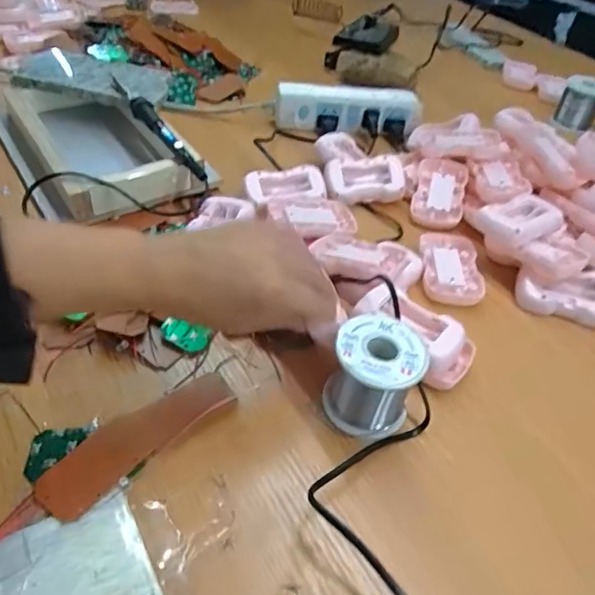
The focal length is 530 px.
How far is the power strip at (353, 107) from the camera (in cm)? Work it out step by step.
Endpoints: (274, 106), (422, 115)
True span ≈ 19.3 cm
Span in the image = √((422 - 274)² + (115 - 106)²) = 148 px
Depth = focal length × true span / span in the image = 530 × 19.3 / 148 = 69.1 cm
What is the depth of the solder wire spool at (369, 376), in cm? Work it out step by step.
Endpoints: (375, 313), (375, 438)
True span ≈ 8.9 cm
Span in the image = 438 - 313 = 125 px
Depth = focal length × true span / span in the image = 530 × 8.9 / 125 = 37.7 cm
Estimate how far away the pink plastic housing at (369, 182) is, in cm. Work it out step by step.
Endpoints: (326, 185), (405, 178)
True span ≈ 8.8 cm
Span in the image = √((405 - 326)² + (185 - 178)²) = 79 px
Depth = focal length × true span / span in the image = 530 × 8.8 / 79 = 59.0 cm
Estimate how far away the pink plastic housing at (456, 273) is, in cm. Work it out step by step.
Endpoints: (452, 234), (452, 305)
True span ≈ 6.9 cm
Span in the image = 305 - 234 = 71 px
Depth = focal length × true span / span in the image = 530 × 6.9 / 71 = 51.5 cm
